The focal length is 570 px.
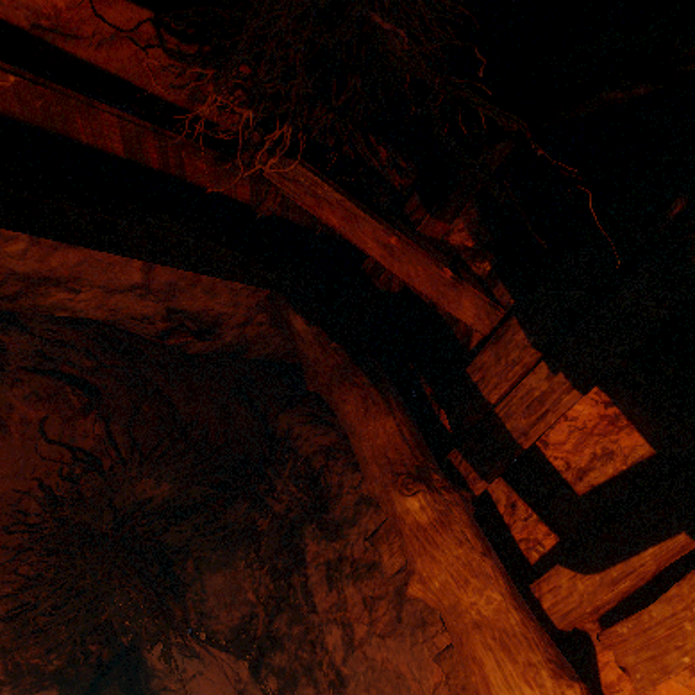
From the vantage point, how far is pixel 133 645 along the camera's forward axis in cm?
452

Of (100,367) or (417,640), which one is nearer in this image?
(417,640)

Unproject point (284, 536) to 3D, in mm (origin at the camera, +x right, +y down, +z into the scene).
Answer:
(-423, 1361, 4063)

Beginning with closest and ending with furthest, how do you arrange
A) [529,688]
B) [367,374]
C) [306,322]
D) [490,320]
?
[529,688] → [490,320] → [367,374] → [306,322]

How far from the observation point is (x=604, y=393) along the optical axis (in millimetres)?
2388

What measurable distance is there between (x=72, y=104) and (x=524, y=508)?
7.87 feet

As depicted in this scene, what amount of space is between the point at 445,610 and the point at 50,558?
276 centimetres

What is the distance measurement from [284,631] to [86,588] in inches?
52.8

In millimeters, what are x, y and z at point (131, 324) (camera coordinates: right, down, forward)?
(-1150, -108, 3331)

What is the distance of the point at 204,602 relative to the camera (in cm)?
407

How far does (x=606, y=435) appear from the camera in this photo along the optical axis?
236cm

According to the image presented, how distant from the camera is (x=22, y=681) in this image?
4.08 metres

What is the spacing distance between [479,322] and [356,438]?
0.83 metres

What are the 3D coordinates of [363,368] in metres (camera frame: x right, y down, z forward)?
(0.10, 0.12, 2.95)

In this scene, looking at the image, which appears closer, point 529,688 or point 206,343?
point 529,688

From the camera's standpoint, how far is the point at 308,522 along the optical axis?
13.2 ft

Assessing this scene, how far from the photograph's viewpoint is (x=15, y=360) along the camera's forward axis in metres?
3.41

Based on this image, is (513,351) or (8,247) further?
(8,247)

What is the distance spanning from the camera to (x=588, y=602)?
6.99 ft

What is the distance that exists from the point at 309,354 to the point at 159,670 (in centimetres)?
319

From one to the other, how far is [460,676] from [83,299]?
2.61 metres

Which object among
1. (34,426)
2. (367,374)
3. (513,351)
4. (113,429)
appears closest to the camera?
(513,351)

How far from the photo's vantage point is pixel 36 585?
12.6 ft
